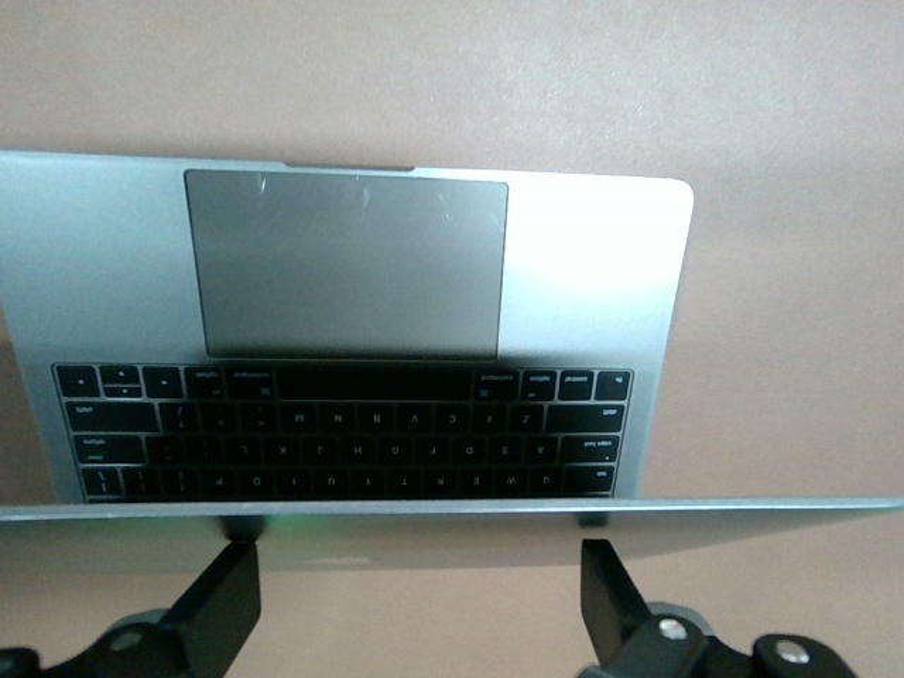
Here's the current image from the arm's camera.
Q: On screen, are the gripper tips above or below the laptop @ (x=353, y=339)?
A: In the picture, the gripper tips are below the laptop @ (x=353, y=339).
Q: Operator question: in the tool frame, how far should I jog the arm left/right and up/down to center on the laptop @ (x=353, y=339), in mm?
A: You'd move 38 mm to the left and 57 mm up.
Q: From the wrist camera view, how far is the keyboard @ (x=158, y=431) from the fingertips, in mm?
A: 169 mm from the fingertips.
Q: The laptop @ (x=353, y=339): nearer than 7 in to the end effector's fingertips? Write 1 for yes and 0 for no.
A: 1
